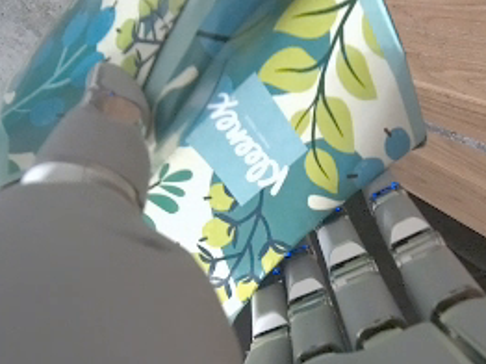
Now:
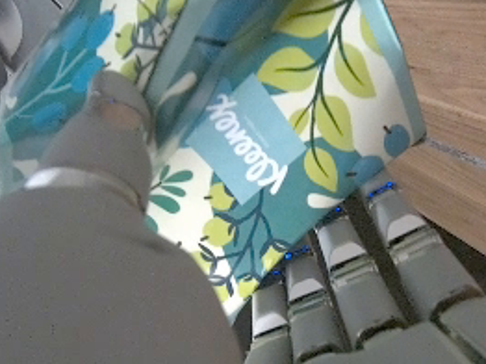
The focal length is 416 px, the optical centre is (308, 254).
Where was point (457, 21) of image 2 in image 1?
[444, 7]
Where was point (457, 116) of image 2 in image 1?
[446, 97]
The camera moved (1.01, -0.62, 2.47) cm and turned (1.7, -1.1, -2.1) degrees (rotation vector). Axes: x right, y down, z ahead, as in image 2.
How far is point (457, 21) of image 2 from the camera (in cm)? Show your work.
Same point in image 1: (444, 7)
Lens distortion: small, but non-square pixels can throw off triangulation
Estimated depth ≈ 34.8 cm
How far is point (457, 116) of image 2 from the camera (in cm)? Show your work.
Same point in image 1: (446, 97)
Lens distortion: small, but non-square pixels can throw off triangulation
Estimated depth ≈ 45.7 cm
